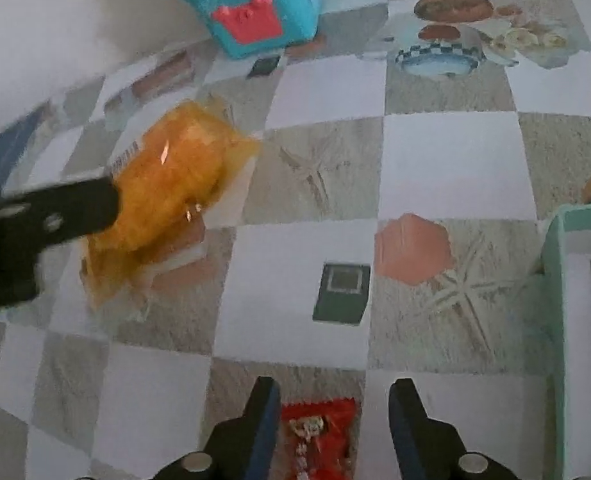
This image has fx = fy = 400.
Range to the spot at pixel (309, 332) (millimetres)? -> 150 mm
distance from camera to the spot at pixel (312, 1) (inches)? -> 9.3 in
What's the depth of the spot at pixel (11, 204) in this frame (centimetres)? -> 7.7 cm
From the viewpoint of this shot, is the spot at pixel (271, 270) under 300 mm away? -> yep
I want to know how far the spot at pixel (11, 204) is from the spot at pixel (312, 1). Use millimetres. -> 235 mm
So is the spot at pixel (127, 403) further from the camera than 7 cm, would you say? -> yep
